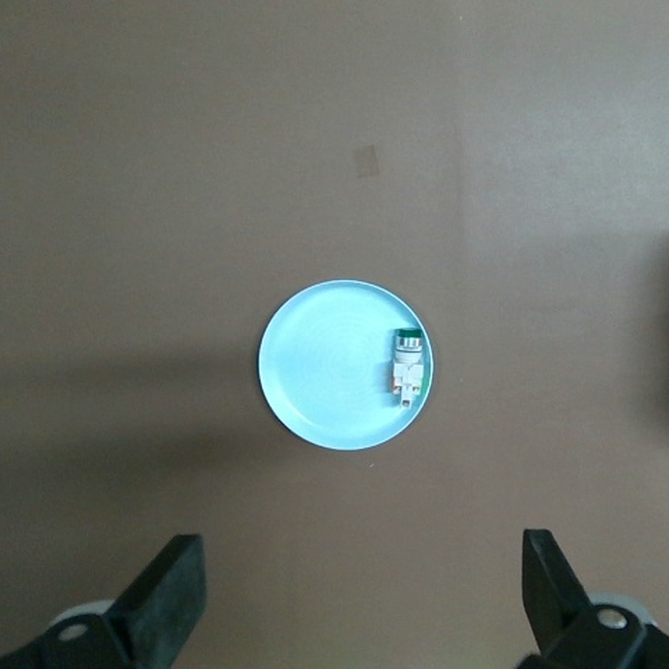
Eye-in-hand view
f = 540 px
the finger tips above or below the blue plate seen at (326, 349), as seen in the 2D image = below
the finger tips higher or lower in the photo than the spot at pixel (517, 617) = higher
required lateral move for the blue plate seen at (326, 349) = left
